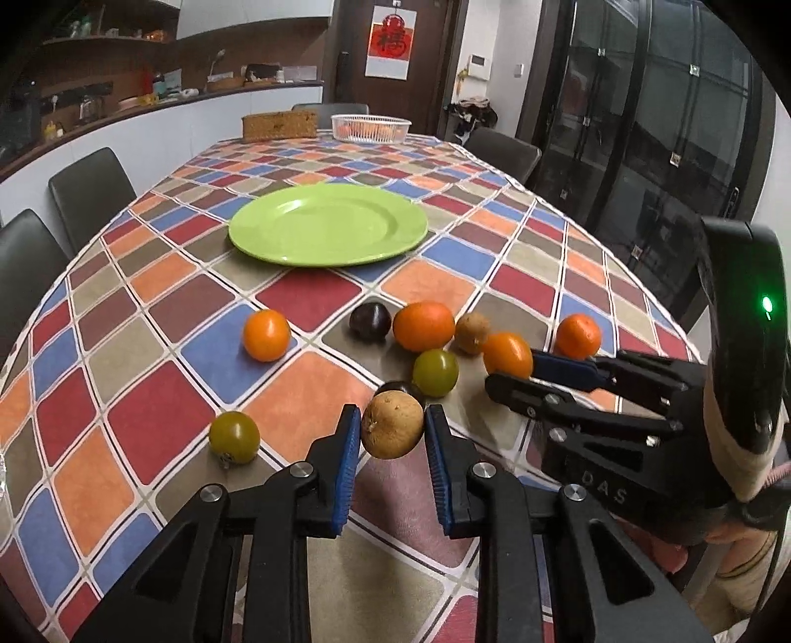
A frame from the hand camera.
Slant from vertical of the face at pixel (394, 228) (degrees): 67
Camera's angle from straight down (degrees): 48
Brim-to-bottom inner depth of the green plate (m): 0.015
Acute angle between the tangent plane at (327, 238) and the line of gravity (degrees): 89
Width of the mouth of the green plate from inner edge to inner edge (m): 0.193
